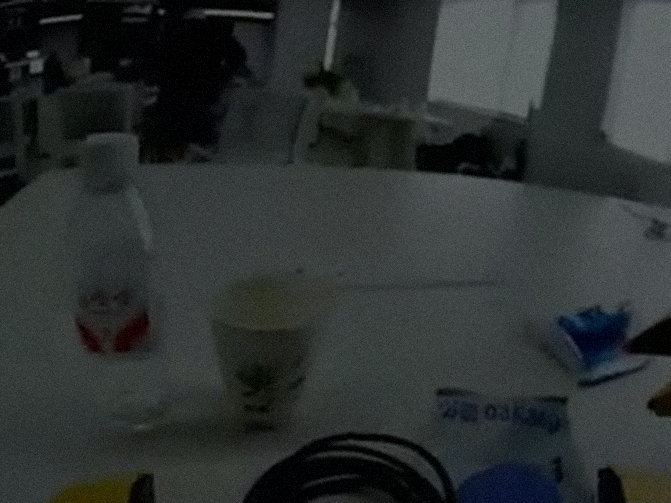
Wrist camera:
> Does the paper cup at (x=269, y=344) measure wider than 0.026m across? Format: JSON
{"value": true}
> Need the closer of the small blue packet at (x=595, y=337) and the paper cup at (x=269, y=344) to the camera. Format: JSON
{"value": "paper cup"}
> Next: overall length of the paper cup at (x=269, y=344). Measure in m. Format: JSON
{"value_m": 0.088}
